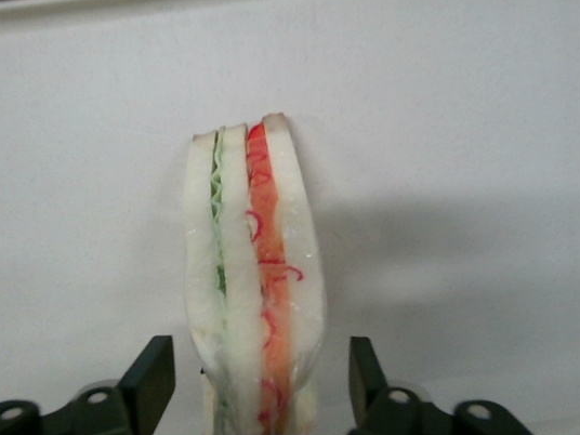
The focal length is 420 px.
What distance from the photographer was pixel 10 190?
0.211 meters

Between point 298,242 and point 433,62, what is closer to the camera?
point 298,242

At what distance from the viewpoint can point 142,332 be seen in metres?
0.223

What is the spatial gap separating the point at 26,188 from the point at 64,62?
0.214 ft

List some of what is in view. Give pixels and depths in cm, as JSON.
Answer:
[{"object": "sandwich", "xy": [254, 277], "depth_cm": 14.0}, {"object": "tray", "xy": [465, 169], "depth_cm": 21.0}]

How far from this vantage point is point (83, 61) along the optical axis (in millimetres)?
202

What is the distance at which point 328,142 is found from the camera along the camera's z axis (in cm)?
20.8

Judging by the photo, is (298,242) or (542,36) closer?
(298,242)

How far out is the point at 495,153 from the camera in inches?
8.24

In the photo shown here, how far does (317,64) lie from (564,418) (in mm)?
235

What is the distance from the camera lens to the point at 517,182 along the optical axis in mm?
211

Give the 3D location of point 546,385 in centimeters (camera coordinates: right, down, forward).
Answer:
(14.2, 9.3, 22.8)

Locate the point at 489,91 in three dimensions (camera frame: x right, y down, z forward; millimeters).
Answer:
(98, -62, 205)

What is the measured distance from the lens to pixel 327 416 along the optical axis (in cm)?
23.1

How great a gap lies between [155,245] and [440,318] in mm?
155

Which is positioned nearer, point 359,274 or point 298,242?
point 298,242

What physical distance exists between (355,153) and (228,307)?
0.356 feet

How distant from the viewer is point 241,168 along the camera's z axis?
157 mm
